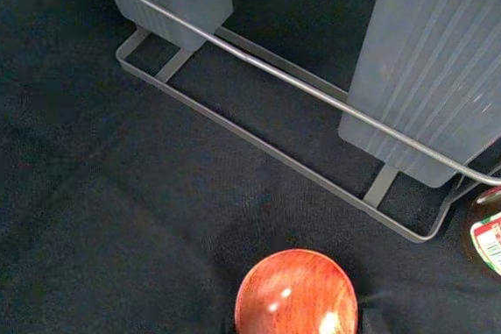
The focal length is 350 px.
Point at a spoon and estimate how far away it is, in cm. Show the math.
Position in the image: (297, 308)
Edge pixels: (235, 322), (356, 319)
Span in the image = √((356 − 235)² + (322 − 319)²) = 121 px
True span ≈ 6.2 cm
Depth = focal length × true span ÷ span in the image = 350 × 6.2 ÷ 121 = 17.9 cm
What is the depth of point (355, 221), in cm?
20.9
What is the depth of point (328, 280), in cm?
17.8
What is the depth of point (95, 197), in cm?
21.7
